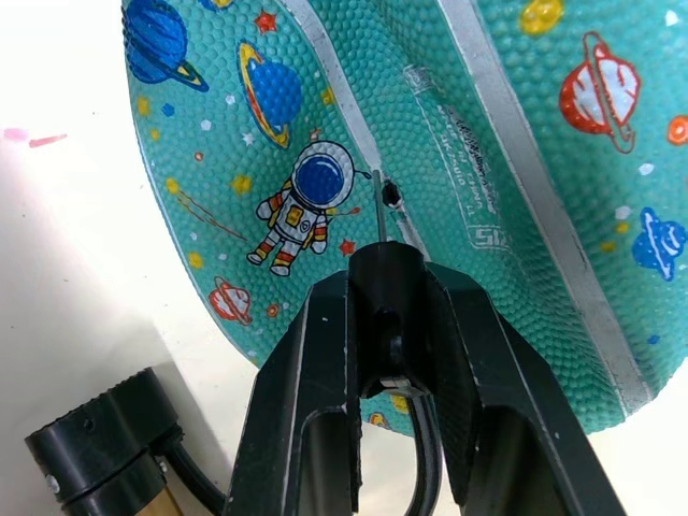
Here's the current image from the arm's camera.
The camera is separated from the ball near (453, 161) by 109 millimetres.
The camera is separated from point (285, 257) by 126 millimetres.
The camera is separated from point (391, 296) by 84 millimetres.
